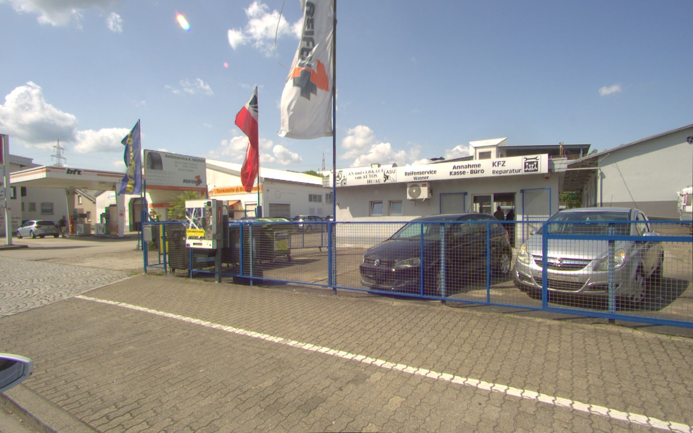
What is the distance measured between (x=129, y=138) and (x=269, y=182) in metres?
13.7

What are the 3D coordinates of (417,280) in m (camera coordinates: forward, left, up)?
(5.77, -1.15, -0.90)

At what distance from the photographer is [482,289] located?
21.9 feet

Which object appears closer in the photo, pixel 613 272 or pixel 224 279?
pixel 613 272

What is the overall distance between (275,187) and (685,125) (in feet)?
101

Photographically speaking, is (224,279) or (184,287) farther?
(224,279)

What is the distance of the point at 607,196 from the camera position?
27.5 meters

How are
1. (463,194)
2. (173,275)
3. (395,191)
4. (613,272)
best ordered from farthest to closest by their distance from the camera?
(395,191) > (463,194) > (173,275) > (613,272)

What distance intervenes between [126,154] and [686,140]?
35731 millimetres

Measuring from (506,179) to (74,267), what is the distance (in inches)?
581

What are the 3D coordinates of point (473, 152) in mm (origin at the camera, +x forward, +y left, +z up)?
(75501, -26934, 14455)

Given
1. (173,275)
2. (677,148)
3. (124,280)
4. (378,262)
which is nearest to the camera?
(378,262)

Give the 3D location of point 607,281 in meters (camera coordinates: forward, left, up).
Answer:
(4.91, -3.61, -0.78)

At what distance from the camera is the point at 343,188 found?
1721cm

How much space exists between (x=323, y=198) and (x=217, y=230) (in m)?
30.0

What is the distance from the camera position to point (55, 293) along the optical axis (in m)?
7.06

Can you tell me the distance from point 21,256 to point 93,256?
299 centimetres

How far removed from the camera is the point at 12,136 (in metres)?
20.2

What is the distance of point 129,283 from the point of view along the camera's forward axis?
8004 millimetres

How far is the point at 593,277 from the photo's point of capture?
16.4 feet

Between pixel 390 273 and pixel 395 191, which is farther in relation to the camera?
pixel 395 191

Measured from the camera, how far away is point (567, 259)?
526 centimetres

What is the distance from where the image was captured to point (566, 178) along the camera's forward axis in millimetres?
13564
